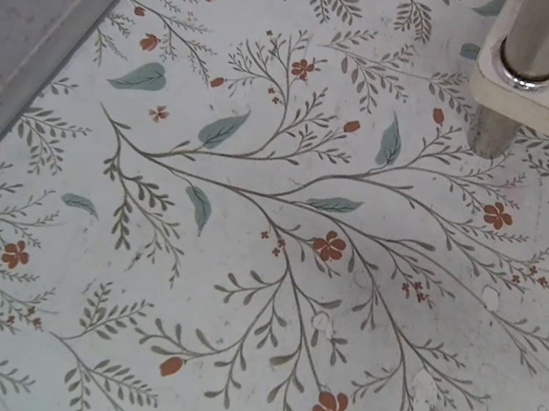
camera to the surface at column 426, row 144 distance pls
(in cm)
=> around 26.0 centimetres
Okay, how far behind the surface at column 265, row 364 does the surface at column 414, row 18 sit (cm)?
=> around 6.3 centimetres
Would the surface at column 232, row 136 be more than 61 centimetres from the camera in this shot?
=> no
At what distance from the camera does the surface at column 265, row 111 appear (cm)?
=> around 28.4 centimetres
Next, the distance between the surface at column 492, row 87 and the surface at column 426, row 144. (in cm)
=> around 6.5 centimetres
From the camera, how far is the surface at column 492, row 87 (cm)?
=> around 19.8 centimetres
